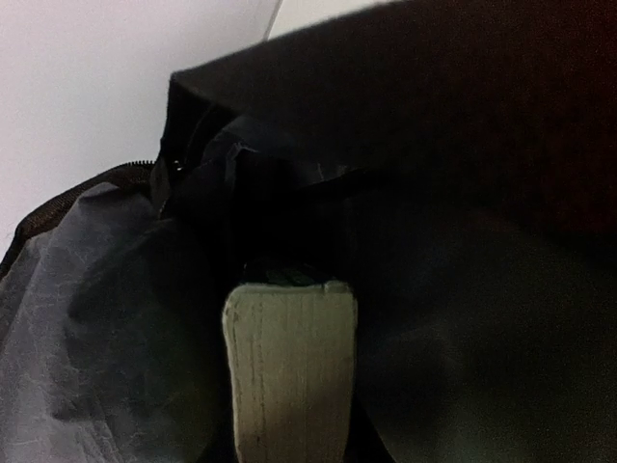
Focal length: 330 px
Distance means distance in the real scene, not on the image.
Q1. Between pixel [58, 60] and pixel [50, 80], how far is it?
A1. 2.7 cm

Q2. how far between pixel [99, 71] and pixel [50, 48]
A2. 6.5 cm

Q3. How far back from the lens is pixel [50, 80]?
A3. 26.2 cm

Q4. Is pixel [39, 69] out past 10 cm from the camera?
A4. Yes

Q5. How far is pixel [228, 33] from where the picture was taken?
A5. 31.1 cm

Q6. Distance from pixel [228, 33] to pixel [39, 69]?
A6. 21.4 cm

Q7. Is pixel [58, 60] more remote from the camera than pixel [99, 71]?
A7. No

